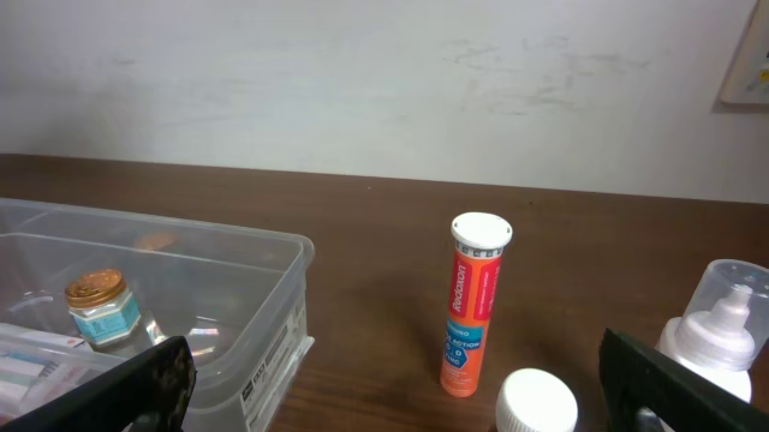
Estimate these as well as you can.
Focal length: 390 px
To tap the white cap located at (535, 401) on the edge nearest to the gripper, which edge should the gripper aim for, left or right as seen by the camera?

Left

Moving from the white cap located at (535, 401) to the white bottle located at (711, 340), does the horizontal pixel coordinate increase?

Yes

Moving sideways, through which edge could the white bottle located at (711, 340) leave the frame only after the longer trip: right or left?

Left

